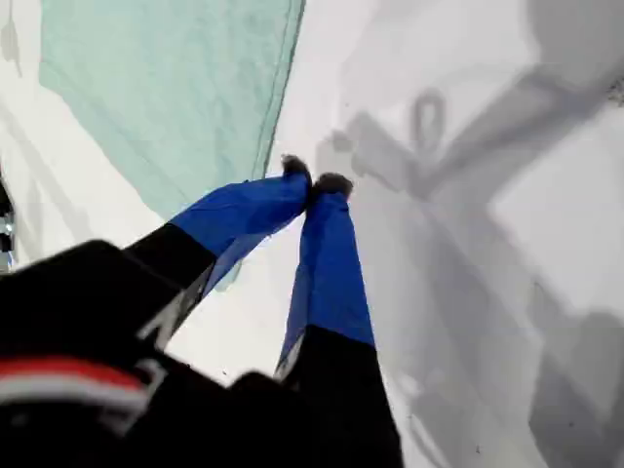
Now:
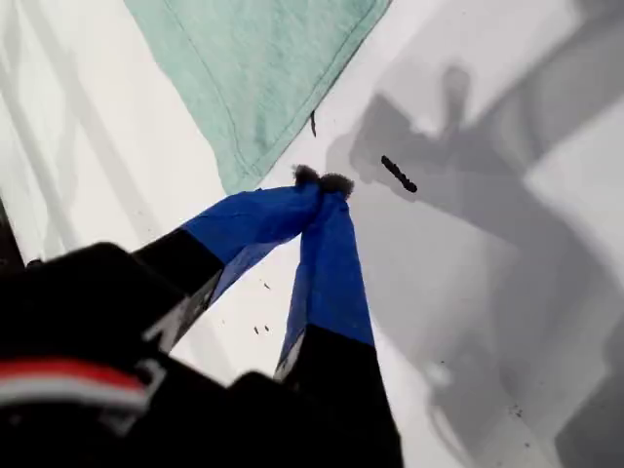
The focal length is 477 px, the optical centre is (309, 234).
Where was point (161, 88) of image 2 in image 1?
[153, 222]
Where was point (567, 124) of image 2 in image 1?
[415, 177]
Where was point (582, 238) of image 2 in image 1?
[450, 255]
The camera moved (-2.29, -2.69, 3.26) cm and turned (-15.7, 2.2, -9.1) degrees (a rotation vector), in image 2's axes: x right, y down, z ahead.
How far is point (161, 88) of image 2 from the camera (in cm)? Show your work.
Same point in image 1: (153, 222)
Lens distortion: small
Without the rotation = (153, 222) rotated by (15.7, -2.2, 9.1) degrees = (138, 58)
Shift in y = 58 − 88 = -30 px
Pixels from centre = 58 − 234 = -176 px
Depth = (focal length × move down − pixels from centre × move ahead) ÷ shift = (477 × (-2.69) − (-176) × 3.26) ÷ (-30) = (-1283.13 − (-573.76)) ÷ (-30) = -709.37 ÷ (-30) = 23.6 cm
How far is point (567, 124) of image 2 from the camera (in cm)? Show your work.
Same point in image 1: (415, 177)
Lens distortion: small
Without the rotation = (415, 177) rotated by (15.7, -2.2, 9.1) degrees = (421, 56)
Shift in x = 421 − 567 = -146 px
Pixels from centre = 421 − 309 = 112 px
Depth = (focal length × move right − pixels from centre × move ahead) ÷ shift = (477 × (-2.29) − 112 × 3.26) ÷ (-146) = (-1092.33 − 365.12) ÷ (-146) = -1457.45 ÷ (-146) = 10.0 cm
